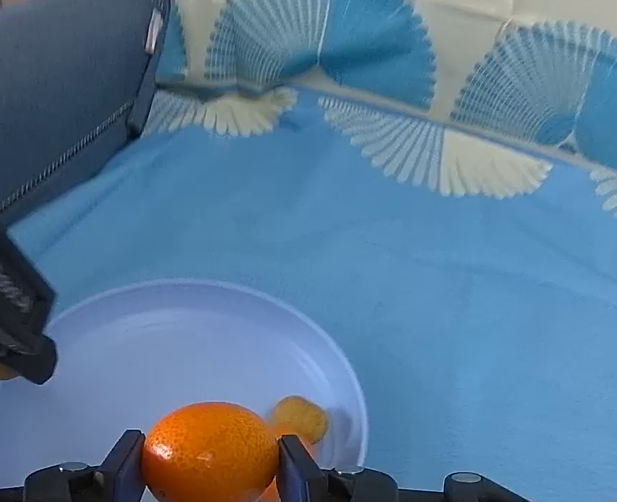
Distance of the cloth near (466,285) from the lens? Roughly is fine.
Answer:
~39 centimeters.
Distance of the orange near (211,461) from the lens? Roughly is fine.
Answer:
~11 centimeters.
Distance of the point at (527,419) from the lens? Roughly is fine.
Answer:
~29 centimeters.
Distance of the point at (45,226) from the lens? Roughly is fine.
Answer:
~38 centimeters.
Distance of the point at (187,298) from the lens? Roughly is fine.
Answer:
~33 centimeters.
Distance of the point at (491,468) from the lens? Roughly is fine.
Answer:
~27 centimeters.
